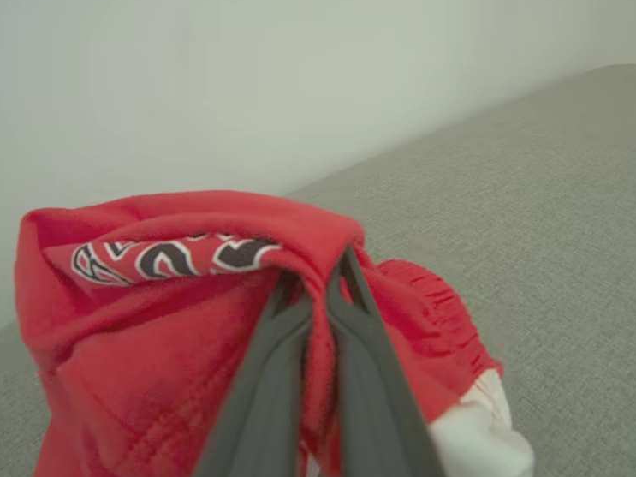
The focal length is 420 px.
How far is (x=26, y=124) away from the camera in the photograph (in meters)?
0.285

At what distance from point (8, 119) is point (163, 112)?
0.362 ft

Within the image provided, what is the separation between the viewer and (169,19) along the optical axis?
11.84 inches

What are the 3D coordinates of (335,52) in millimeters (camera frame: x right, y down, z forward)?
(17, -180, 407)

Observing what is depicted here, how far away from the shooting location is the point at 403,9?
1.389 ft

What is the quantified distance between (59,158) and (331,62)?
0.848 ft

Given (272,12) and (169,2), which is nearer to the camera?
(169,2)

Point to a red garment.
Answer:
(137, 360)

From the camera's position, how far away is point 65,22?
0.263 metres

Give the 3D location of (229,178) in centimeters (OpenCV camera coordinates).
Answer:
(-8.7, -6.0, 41.8)

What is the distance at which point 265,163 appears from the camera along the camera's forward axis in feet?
1.427

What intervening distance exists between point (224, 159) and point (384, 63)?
20.1 cm

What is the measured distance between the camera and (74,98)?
11.59 inches

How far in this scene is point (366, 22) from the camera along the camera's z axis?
0.406 m

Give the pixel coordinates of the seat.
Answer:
(607, 274)

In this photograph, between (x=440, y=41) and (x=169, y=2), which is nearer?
(x=169, y=2)

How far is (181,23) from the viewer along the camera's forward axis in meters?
0.307

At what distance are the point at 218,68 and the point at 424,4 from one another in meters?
0.234
